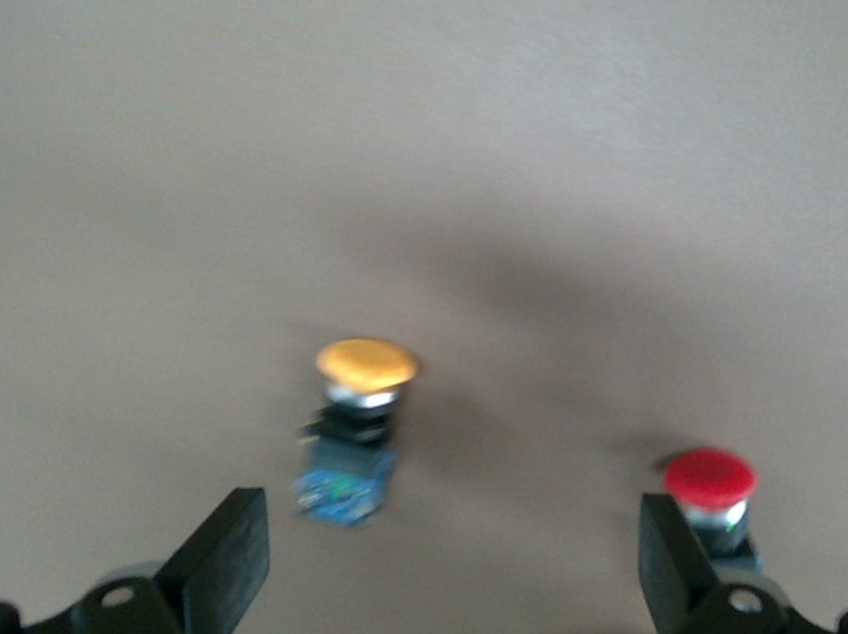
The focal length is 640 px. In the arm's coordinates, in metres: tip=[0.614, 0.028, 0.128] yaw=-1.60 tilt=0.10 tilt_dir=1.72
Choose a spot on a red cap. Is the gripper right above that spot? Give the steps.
Red cap: pixel (708, 479)
Spot straight below the gripper: (503, 366)
Error right in the picture ≈ 0.089 m
Error up in the picture ≈ -0.044 m
Picture right, in the arm's axes = (cos(yaw), sin(yaw)) = (cos(-1.60), sin(-1.60)) = (-0.029, -1.000)
Picture up, in the arm's axes = (-sin(yaw), cos(yaw)) = (1.000, -0.029)
Move = error right · picture right + error up · picture up = 0.089 · (-0.029, -1.000) + (-0.044) · (1.000, -0.029) = (-0.047, -0.088) m
Target = tip + move = (0.614, 0.028) + (-0.047, -0.088) = (0.567, -0.060) m
Distance to move = √((-0.047)² + (-0.088)²) = 0.100 m
Lined up (within 0.02 m)? 0.100 ≥ 0.02, so no
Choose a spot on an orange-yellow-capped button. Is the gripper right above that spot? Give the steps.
Orange-yellow-capped button: pixel (367, 365)
Spot straight below the gripper: (503, 366)
Error right in the picture ≈ -0.056 m
Error up in the picture ≈ 0.007 m
Picture right, in the arm's axes = (cos(yaw), sin(yaw)) = (cos(-1.60), sin(-1.60)) = (-0.029, -1.000)
Picture up, in the arm's axes = (-sin(yaw), cos(yaw)) = (1.000, -0.029)
Move = error right · picture right + error up · picture up = -0.056 · (-0.029, -1.000) + 0.007 · (1.000, -0.029) = (0.009, 0.056) m
Target = tip + move = (0.614, 0.028) + (0.009, 0.056) = (0.623, 0.084) m
Distance to move = √(0.009² + 0.056²) = 0.057 m
Lined up (within 0.02 m)? 0.057 ≥ 0.02, so no
